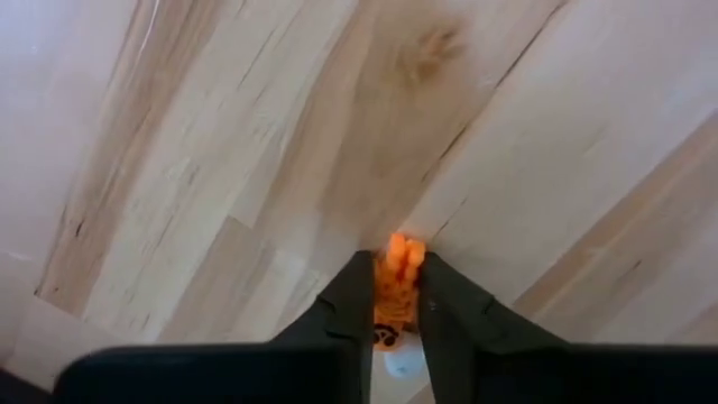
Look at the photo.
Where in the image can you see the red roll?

not in the image

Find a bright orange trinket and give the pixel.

column 395, row 269

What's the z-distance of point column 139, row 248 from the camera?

approx. 115 millimetres

